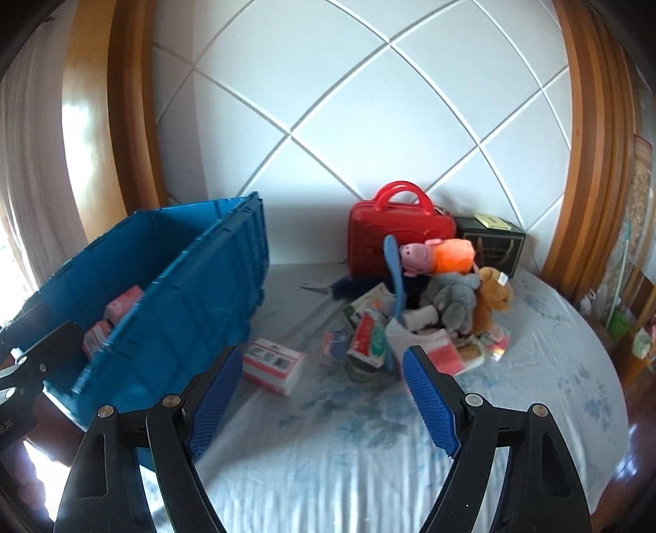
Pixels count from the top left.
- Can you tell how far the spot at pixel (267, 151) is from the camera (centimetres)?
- 66.6 cm
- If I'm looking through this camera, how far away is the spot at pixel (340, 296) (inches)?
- 27.3 in
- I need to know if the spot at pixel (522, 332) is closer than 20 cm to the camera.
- No
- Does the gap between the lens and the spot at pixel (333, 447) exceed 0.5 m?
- No
